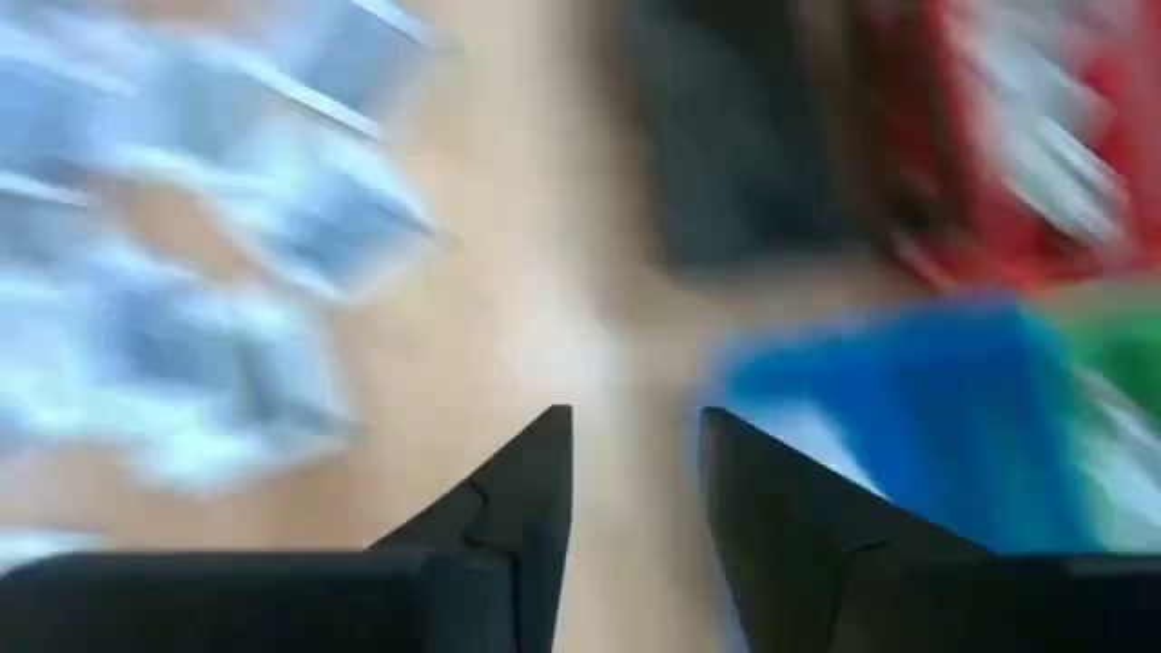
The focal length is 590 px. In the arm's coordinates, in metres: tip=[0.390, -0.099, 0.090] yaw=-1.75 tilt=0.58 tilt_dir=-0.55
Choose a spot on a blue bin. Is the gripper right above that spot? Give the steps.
Blue bin: pixel (889, 409)
Going straight down, the gripper lands at: (544, 430)
Error right in the image ~ 0.129 m
Error up in the image ~ 0.009 m
Image right, in the arm's axes = (cos(yaw), sin(yaw)) = (cos(-1.75), sin(-1.75)) = (-0.178, -0.984)
Image up, in the arm's axes = (-sin(yaw), cos(yaw)) = (0.984, -0.178)
Move = error right * image right + error up * image up = 0.129 * (-0.178, -0.984) + 0.009 * (0.984, -0.178) = (-0.014, -0.129) m
Goal = tip + move = (0.390, -0.099) + (-0.014, -0.129) = (0.376, -0.228) m
Distance to move = sqrt((-0.014)**2 + (-0.129)**2) = 0.130 m
Lined up (within 0.02 m)? 0.130 >= 0.02, so no
